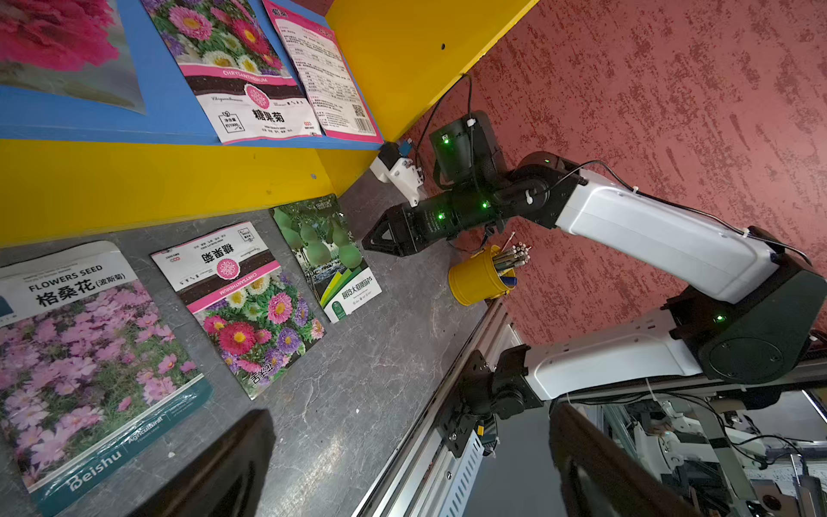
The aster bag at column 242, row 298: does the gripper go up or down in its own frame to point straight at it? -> down
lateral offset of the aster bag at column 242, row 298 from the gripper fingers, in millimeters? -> 195 millimeters left
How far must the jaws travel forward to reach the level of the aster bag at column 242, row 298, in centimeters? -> 22 centimeters
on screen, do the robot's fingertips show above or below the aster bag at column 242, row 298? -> below
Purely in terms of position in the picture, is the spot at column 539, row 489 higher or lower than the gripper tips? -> lower
